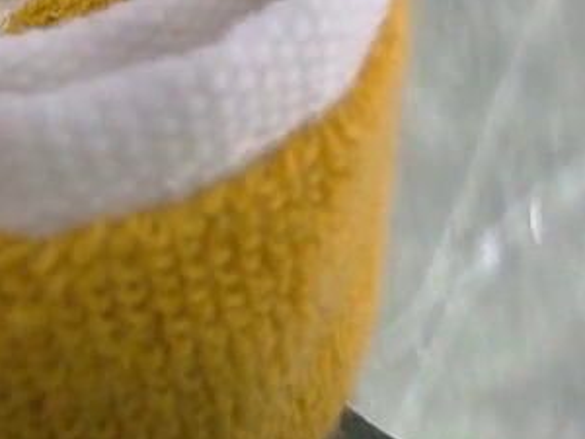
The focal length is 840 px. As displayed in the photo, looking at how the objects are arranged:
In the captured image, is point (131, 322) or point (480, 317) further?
point (480, 317)

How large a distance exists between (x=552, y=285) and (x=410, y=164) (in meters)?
0.119

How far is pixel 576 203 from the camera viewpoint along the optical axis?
43.0 centimetres

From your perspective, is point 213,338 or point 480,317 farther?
point 480,317

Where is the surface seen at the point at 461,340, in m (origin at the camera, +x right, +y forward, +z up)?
(0.074, 0.397, -0.054)

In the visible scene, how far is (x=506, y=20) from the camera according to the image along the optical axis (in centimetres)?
37.7

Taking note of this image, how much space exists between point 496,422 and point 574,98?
0.516ft

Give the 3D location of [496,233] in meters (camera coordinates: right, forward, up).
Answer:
(0.089, 0.397, -0.006)

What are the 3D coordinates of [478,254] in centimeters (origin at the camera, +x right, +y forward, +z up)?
(8.1, 39.3, -1.5)

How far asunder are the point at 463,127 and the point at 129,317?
331 millimetres

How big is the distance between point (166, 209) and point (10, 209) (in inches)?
0.40

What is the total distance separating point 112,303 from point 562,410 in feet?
1.424

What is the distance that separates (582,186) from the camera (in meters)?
0.430

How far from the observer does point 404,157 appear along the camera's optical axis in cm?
35.4

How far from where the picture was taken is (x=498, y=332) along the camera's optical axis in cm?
41.1

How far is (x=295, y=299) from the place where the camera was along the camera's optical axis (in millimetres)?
63

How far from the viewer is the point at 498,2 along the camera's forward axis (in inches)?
14.62

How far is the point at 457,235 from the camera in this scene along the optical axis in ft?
1.254

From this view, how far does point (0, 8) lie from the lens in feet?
0.295
